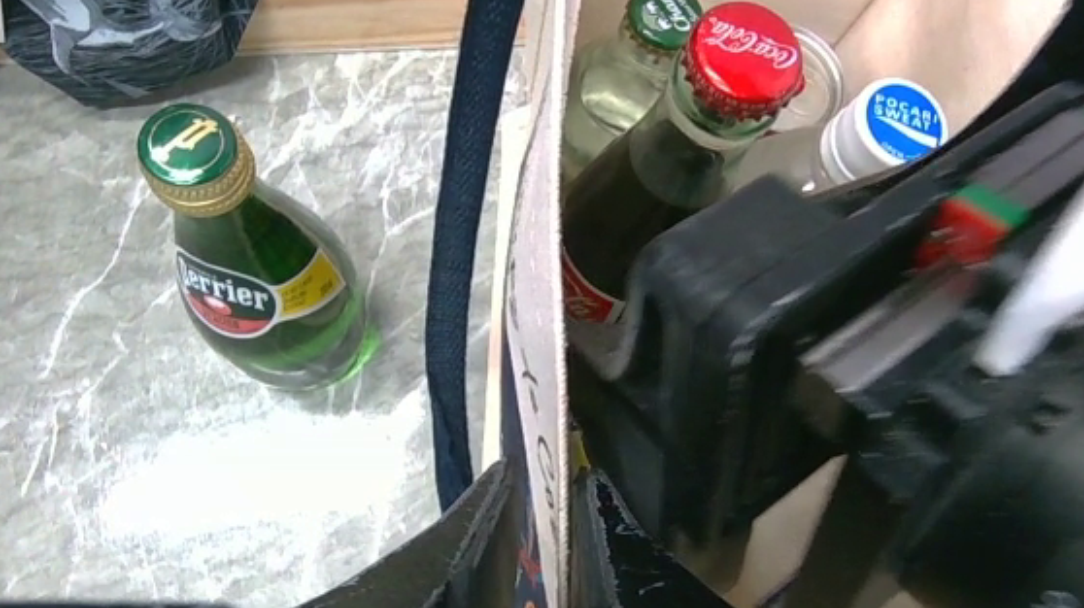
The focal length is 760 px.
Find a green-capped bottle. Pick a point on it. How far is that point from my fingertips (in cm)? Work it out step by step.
Where the fingertips would meet: at (548, 481), depth ~ 14.9 cm
Green-capped bottle: at (263, 270), depth ~ 25.3 cm
Ahead = object depth - fingertip depth = 25.3 - 14.9 = 10.4 cm
Right of the fingertips ~ -9.9 cm
Down from the fingertips ~ -5.8 cm
Distance = sqrt(ahead**2 + right**2 + down**2) = sqrt(10.4**2 + (-9.9)**2 + (-5.8)**2) = 15.5 cm
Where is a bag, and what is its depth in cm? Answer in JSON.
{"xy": [117, 8], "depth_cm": 33.4}
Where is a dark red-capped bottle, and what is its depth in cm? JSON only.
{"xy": [665, 171], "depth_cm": 20.4}
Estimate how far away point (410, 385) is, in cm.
38.5
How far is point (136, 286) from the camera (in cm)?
37.2
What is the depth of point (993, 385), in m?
0.080
